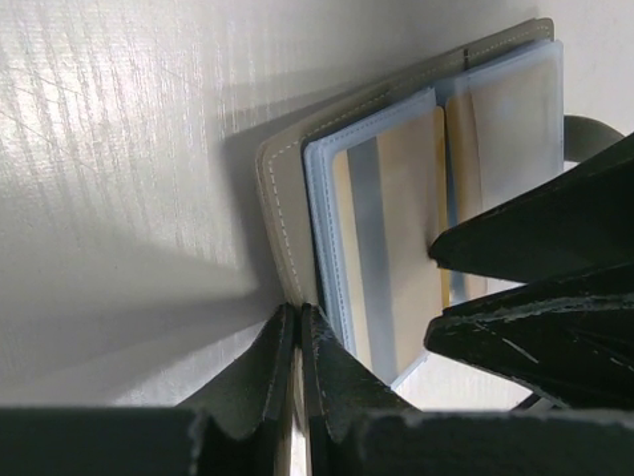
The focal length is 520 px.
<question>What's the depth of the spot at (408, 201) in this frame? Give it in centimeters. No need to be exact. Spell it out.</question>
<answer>seventeen centimetres</answer>
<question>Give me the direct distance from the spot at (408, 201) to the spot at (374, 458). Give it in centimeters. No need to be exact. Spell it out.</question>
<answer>fourteen centimetres</answer>
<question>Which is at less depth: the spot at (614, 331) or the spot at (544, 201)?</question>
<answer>the spot at (614, 331)</answer>
